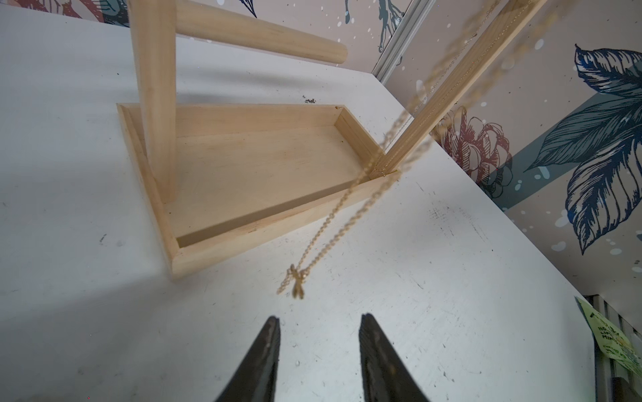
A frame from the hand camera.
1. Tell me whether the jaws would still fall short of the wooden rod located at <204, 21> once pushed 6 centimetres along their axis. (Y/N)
Y
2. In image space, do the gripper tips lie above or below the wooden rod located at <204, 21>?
In the image, the gripper tips are below the wooden rod located at <204, 21>.
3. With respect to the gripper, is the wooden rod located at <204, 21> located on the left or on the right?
Confirmed: left.
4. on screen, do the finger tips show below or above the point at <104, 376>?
The finger tips appear above the point at <104, 376> in the picture.
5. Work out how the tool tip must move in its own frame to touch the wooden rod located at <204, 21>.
The gripper should go 6.0 centimetres left, 11.1 centimetres up and 8.0 centimetres forward.
